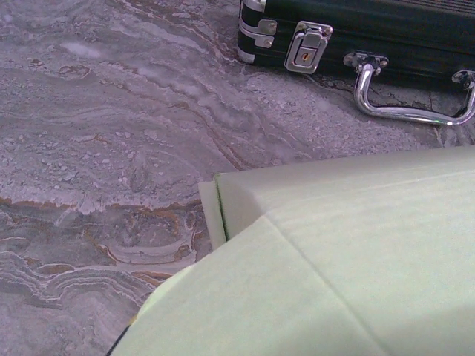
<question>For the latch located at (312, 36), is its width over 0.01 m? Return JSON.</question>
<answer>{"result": true}</answer>
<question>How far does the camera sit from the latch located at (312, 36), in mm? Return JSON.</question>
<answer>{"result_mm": 208}</answer>
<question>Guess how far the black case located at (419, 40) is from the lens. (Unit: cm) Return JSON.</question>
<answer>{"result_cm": 21.5}</answer>
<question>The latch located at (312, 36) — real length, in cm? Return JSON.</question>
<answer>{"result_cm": 3.7}</answer>
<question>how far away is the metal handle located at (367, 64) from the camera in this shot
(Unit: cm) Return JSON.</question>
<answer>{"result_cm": 22.2}</answer>
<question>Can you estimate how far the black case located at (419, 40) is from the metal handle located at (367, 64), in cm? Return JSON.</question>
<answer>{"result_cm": 4.0}</answer>
